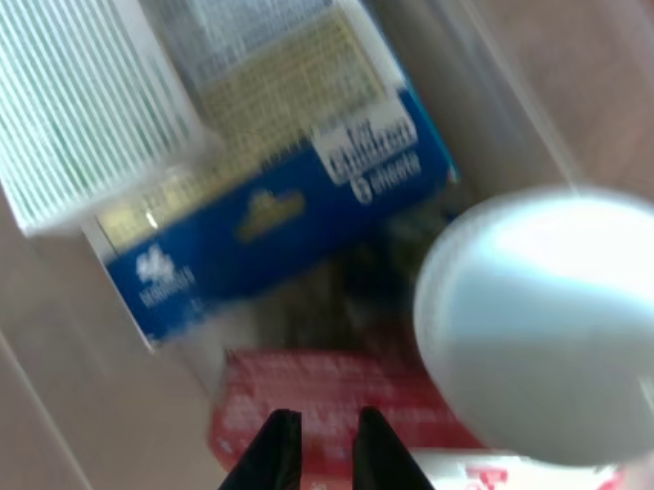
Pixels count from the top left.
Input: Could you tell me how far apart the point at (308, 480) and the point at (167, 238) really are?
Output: 7.3 centimetres
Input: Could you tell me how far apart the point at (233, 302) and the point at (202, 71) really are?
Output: 6.3 centimetres
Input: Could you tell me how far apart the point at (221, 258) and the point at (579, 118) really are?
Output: 11.9 centimetres
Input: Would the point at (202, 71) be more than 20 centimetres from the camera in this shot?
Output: nope
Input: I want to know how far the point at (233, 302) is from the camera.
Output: 13.8 centimetres
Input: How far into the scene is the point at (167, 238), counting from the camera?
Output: 13.6 centimetres
